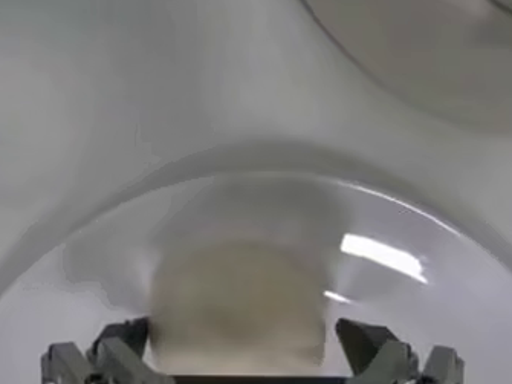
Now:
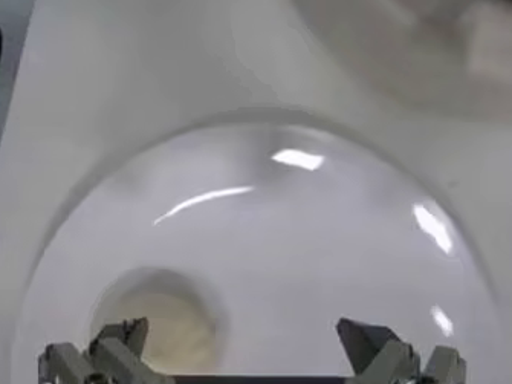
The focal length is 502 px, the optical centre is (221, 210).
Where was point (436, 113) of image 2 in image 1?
[493, 135]
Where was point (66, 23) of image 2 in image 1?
out of view
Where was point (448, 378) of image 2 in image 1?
on the gripper
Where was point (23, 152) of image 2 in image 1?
out of view
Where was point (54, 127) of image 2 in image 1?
out of view
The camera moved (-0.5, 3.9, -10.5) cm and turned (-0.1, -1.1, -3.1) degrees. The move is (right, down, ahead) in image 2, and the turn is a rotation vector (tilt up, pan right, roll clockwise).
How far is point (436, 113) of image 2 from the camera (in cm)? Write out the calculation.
In image 1: (493, 135)
Lens distortion: small
Corrected for the turn = (493, 135) rotated by (0.1, 1.1, 3.1) degrees = (509, 149)
Parallax in x = 509 - 436 = 73 px
Pixels from centre = 509 - 221 = 288 px
Depth = (focal length * move right - pixels from centre * move ahead) / parallax = (502 * (-0.5) - 288 * (-10.5)) / 73 = (-251 - (-3024)) / 73 = 2773 / 73 = 38.0 cm
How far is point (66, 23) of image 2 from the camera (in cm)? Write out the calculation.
In image 1: out of view, so can't triangulate
Depth by eye ≈ 36.9 cm
